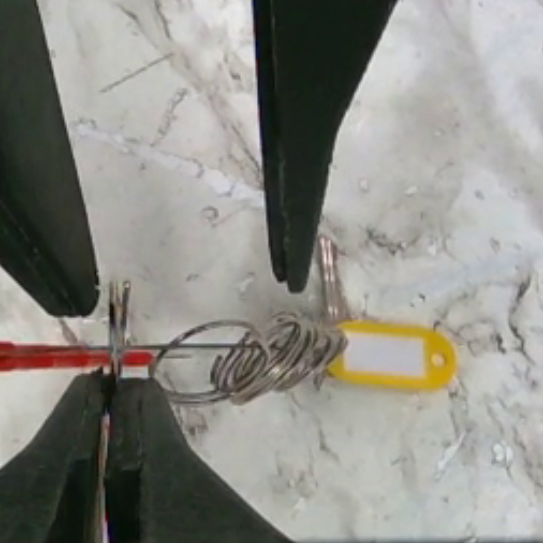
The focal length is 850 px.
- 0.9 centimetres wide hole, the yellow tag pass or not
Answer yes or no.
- no
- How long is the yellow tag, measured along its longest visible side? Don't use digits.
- four centimetres
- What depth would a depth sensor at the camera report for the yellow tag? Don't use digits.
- thirty centimetres
